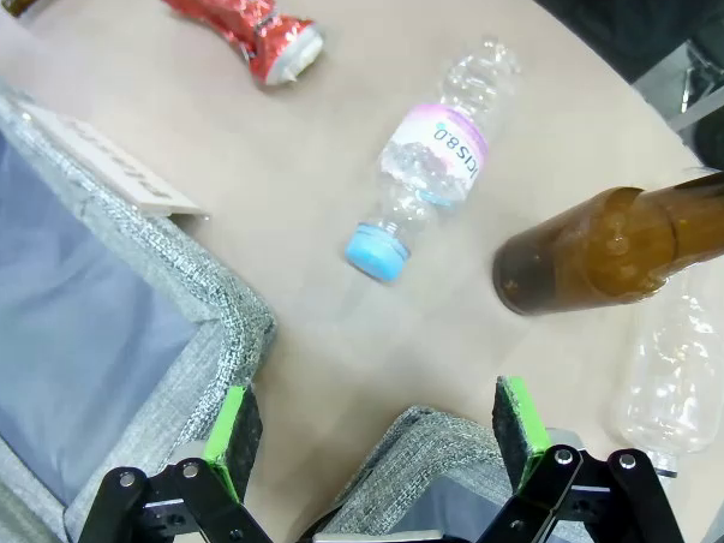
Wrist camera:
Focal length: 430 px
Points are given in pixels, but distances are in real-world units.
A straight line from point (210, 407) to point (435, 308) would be 15.3 cm long.
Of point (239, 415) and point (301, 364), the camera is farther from point (301, 364).
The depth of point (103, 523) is 7.0 cm.
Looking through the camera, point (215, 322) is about 22.1 cm away.
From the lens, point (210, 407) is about 14.5 cm away.
